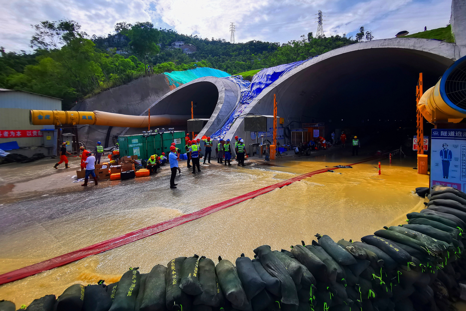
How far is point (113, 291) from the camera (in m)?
2.77
